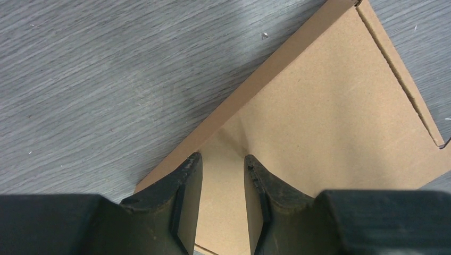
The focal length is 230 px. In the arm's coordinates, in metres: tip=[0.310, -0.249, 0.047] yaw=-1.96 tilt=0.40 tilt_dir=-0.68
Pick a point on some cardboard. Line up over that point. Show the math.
Cardboard: pixel (326, 113)
Going straight down, the gripper lands at: (220, 152)
Offset right in the image ≈ 0.066 m
Offset up in the image ≈ 0.027 m
Image right, in the arm's axes = (cos(yaw), sin(yaw)) = (cos(-1.96), sin(-1.96)) = (-0.379, -0.925)
Image up, in the arm's axes = (-sin(yaw), cos(yaw)) = (0.925, -0.379)
Move = offset right · image right + offset up · image up = 0.066 · (-0.379, -0.925) + 0.027 · (0.925, -0.379) = (0.000, -0.071) m
Goal = tip + move = (0.310, -0.249) + (0.000, -0.071) = (0.310, -0.320) m
Distance to move = √(0.000² + (-0.071)²) = 0.071 m
Lined up before moving (within 0.02 m)? 0.071 ≥ 0.02, so no
